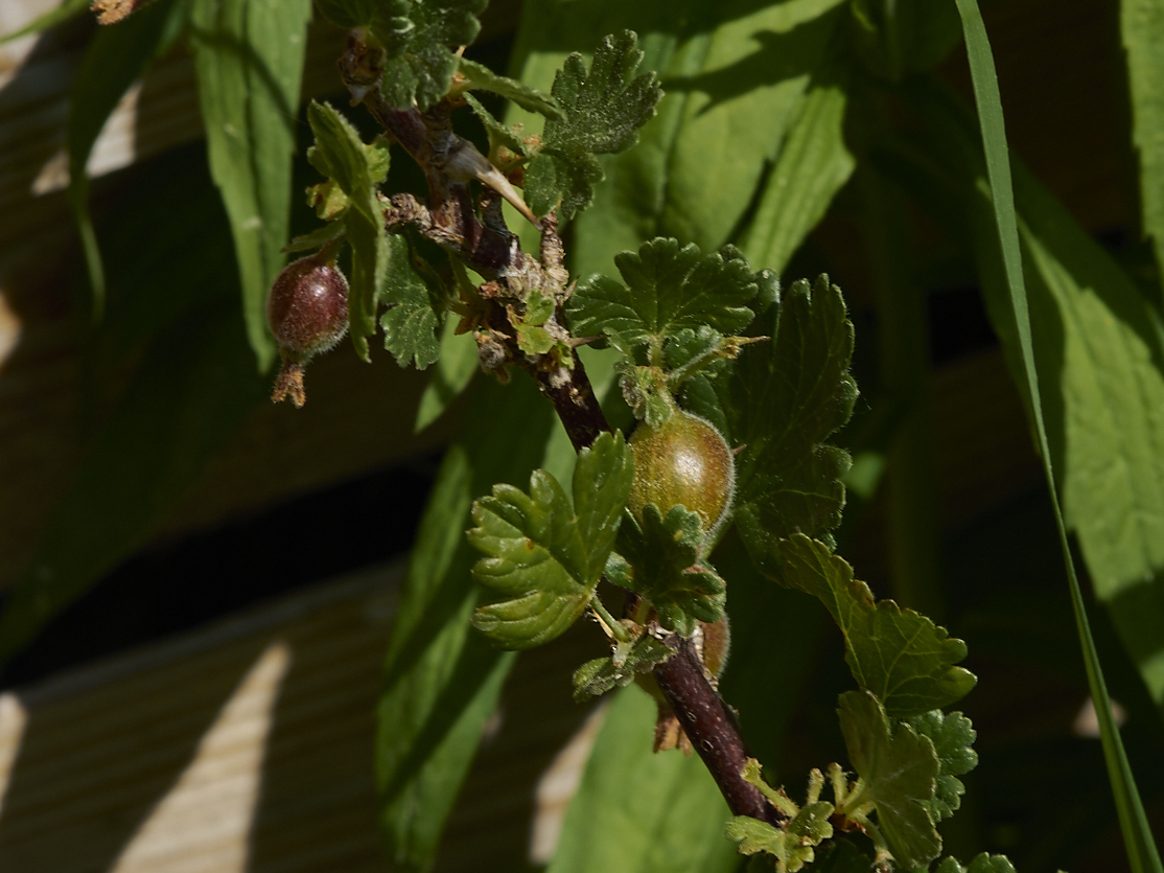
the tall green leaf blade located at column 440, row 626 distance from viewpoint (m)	0.419
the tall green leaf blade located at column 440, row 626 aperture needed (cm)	2.0
